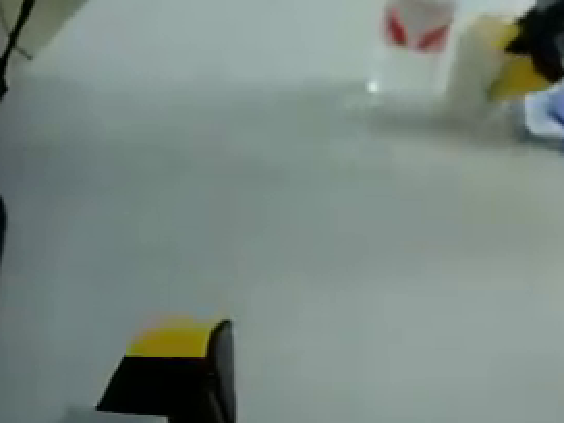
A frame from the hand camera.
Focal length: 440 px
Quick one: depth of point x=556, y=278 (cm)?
24.4
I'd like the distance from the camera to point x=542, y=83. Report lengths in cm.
27.2
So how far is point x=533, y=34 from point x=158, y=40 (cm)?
33.9
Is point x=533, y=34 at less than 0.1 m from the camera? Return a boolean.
false
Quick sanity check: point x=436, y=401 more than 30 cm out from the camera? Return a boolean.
false
